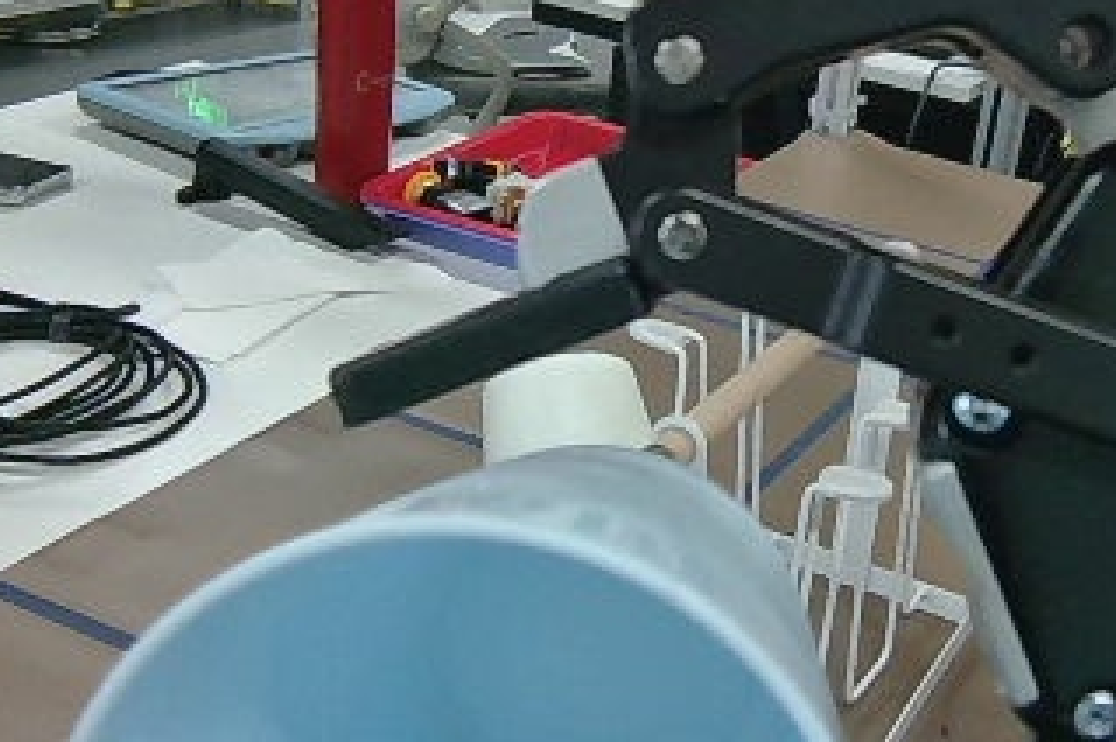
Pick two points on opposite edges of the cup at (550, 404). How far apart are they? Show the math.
Real size: about 6.0 cm
Edges: (482, 412), (642, 395)
Size in pixels = sqrt((642 - 482)^2 + (412 - 395)^2) = 161 px
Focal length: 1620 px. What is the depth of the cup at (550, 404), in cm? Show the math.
Depth = focal length * real size / size in pixels = 1620 * 6.0 / 161 = 60.4 cm
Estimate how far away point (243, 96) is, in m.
1.513
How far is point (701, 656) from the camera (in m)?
0.216
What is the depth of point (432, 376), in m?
0.181
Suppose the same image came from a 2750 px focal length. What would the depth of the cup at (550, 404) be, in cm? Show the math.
Depth = focal length * real size / size in pixels = 2750 * 6.0 / 161 = 102.5 cm
